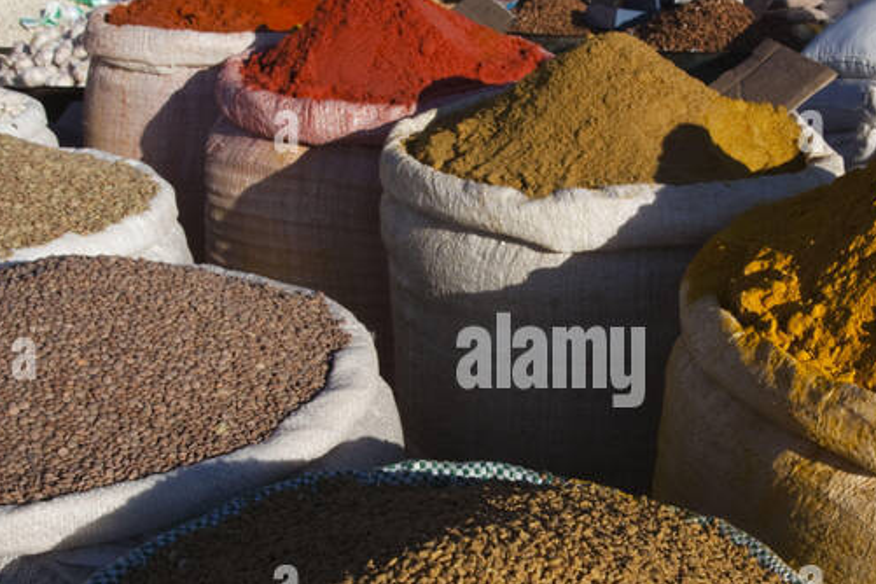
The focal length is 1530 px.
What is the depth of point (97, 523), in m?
1.08
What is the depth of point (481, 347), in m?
1.56
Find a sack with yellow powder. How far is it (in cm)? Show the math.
Position in the image: (567, 250)
Opposite edges: (427, 455), (684, 72)
Apparent size = √((684 − 427)² + (455 − 72)²) = 461 px
Real size ≈ 47.5 cm
Distance from the camera = focal length × real size ÷ apparent size = 1530 × 47.5 ÷ 461 = 157.6 cm
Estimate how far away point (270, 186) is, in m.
1.92
